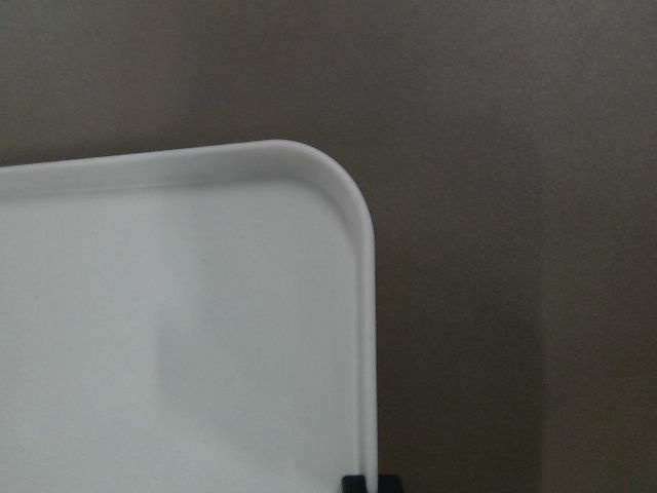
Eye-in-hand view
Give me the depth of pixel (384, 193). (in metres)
The camera is 0.192 m from pixel (384, 193).

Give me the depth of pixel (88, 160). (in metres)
The camera is 0.202 m from pixel (88, 160).

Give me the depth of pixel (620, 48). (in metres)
The camera is 0.177 m from pixel (620, 48).

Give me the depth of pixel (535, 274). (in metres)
The camera is 0.178 m from pixel (535, 274).

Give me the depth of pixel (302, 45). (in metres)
The camera is 0.206 m from pixel (302, 45).

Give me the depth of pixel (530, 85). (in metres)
The camera is 0.183 m from pixel (530, 85).

